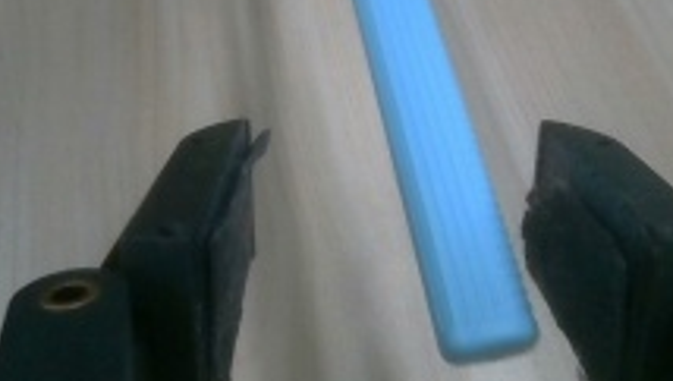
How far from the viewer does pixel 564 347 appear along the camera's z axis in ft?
0.51

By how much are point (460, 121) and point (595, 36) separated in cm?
12.4

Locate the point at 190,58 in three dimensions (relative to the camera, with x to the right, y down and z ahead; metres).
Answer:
(-0.040, -0.036, 0.182)

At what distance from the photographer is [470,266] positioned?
3.27 inches

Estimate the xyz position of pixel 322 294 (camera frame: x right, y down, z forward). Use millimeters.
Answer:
(-3, 23, 157)

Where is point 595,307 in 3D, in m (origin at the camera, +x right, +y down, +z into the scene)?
(0.030, 0.013, 0.080)

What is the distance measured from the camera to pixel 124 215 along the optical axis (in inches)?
6.36

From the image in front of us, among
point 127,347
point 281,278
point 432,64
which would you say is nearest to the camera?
point 127,347

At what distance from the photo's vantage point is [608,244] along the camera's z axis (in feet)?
0.25

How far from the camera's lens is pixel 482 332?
0.260ft

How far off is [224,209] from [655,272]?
47mm

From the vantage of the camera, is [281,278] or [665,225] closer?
[665,225]

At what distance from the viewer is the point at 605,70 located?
0.19 metres

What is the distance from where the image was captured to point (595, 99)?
18.6 centimetres

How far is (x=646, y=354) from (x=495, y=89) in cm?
12.2

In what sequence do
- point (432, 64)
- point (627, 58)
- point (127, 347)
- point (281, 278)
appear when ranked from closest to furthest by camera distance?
point (127, 347) < point (432, 64) < point (281, 278) < point (627, 58)

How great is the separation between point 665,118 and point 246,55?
0.12m

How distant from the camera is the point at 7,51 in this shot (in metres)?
0.18

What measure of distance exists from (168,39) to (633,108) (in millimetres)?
129

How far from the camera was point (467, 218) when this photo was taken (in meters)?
0.09

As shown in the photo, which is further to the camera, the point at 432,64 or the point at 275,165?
the point at 275,165

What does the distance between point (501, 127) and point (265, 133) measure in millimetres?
62

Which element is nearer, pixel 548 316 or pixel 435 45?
pixel 435 45
